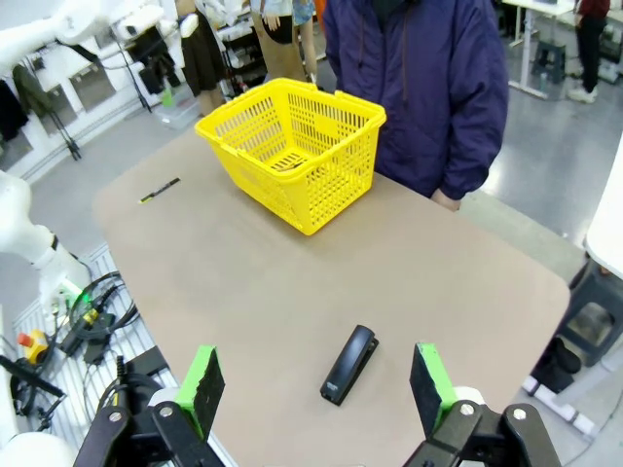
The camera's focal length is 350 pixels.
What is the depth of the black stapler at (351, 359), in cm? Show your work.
True size ≈ 11.8 cm
Edges: (327, 400), (370, 329)
Apparent size = √((370 − 327)² + (400 − 329)²) = 83 px
Distance = focal length × true size / apparent size = 350 × 11.8 / 83 = 49.8 cm
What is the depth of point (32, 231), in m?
0.742
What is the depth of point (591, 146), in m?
2.016
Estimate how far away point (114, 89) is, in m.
3.568
